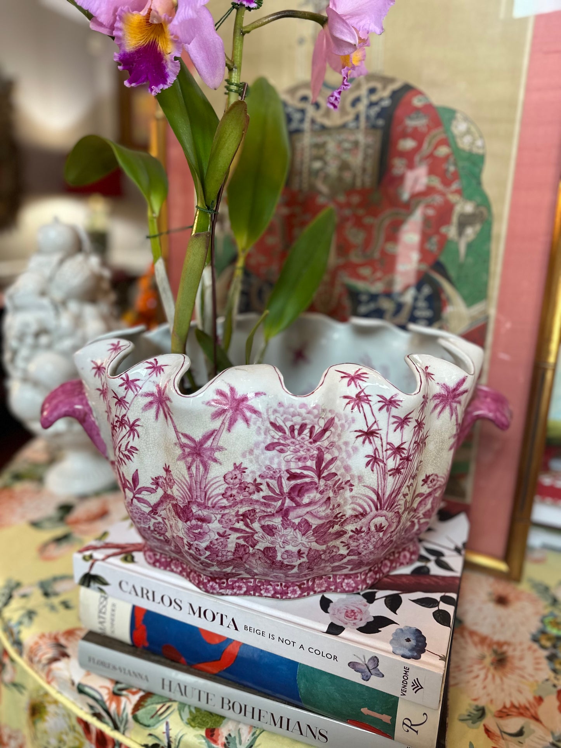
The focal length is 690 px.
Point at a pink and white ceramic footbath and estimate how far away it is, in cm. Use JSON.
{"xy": [281, 449], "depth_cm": 54.1}
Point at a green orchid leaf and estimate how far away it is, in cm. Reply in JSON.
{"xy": [259, 166], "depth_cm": 74.5}
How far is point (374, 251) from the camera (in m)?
0.86
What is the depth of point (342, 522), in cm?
57.8
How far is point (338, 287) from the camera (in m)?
0.90
